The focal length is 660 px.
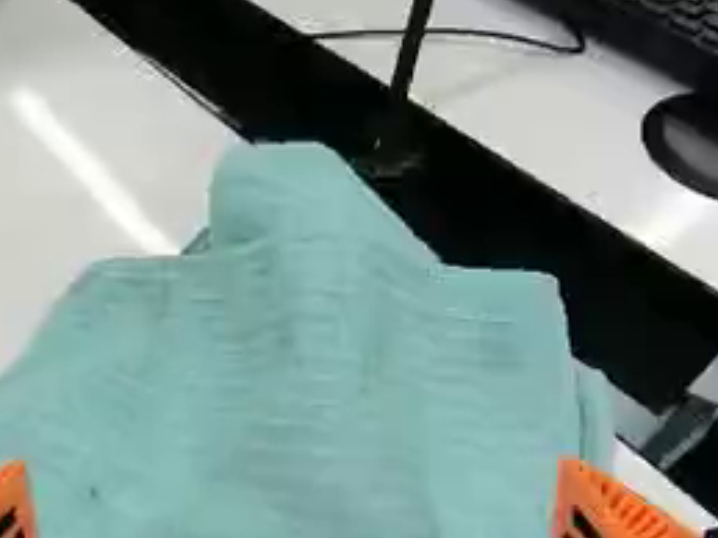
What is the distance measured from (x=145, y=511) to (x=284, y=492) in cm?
5.1

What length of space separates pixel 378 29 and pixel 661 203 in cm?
19.9

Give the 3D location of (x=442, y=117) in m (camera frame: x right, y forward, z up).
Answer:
(0.044, 0.381, 0.082)

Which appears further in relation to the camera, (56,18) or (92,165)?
(56,18)

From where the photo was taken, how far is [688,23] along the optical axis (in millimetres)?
396

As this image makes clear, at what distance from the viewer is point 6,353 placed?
26.3 cm

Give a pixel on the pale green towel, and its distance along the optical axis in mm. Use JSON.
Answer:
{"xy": [270, 500], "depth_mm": 206}

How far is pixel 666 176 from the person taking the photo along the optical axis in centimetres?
36.2

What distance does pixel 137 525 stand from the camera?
0.210 metres

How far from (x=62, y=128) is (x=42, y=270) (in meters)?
0.104

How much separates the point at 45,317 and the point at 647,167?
30.6cm

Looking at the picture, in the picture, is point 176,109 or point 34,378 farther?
point 176,109

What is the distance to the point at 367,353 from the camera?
219 mm

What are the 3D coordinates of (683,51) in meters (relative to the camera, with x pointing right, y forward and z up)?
(0.178, 0.397, 0.119)

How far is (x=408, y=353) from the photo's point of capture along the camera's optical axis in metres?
0.233

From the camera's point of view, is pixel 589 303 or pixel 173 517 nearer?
pixel 173 517

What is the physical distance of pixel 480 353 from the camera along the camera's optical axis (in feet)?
0.811

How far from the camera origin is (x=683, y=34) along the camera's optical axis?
0.394m
